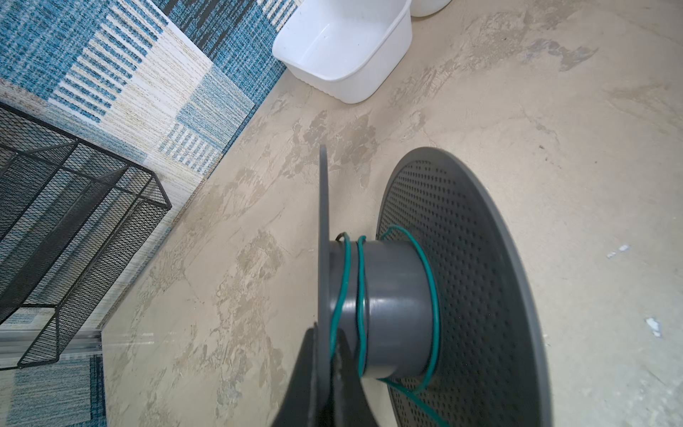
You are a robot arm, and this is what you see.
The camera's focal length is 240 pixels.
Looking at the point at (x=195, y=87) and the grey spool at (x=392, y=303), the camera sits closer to the grey spool at (x=392, y=303).
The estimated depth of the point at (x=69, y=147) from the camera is 37.0cm.
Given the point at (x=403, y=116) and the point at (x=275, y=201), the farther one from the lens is the point at (x=275, y=201).
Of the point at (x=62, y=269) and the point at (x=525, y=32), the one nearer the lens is the point at (x=525, y=32).
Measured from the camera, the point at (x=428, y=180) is 12.9cm away.
